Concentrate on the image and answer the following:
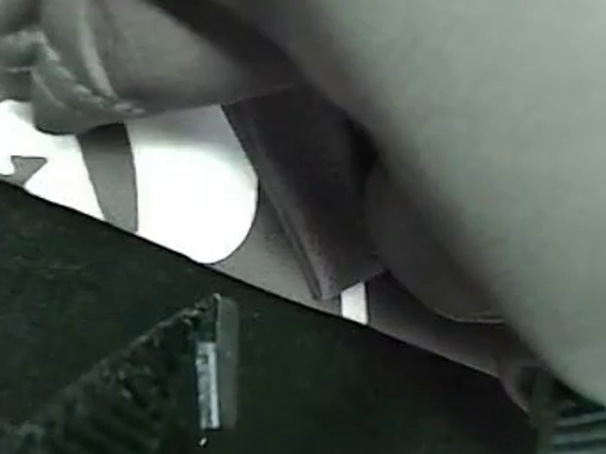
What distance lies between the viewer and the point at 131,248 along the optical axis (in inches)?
7.04

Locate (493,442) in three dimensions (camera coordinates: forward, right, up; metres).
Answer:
(0.180, 0.041, -0.047)

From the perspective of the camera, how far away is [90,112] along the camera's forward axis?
6.67 inches

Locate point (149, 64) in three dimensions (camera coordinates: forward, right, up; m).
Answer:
(0.158, -0.031, 0.033)

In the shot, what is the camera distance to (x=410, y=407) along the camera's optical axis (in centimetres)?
17.5

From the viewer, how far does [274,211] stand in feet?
0.645

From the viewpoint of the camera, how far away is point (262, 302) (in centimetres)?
20.6

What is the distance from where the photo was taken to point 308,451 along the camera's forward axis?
0.177 metres

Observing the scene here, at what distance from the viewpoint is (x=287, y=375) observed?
0.567 feet

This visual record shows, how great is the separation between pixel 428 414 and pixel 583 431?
4.2 centimetres

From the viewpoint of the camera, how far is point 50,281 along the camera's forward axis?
161mm

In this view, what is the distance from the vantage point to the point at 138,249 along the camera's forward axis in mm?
183

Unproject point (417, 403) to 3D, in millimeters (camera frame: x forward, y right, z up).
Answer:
(175, 24, -38)
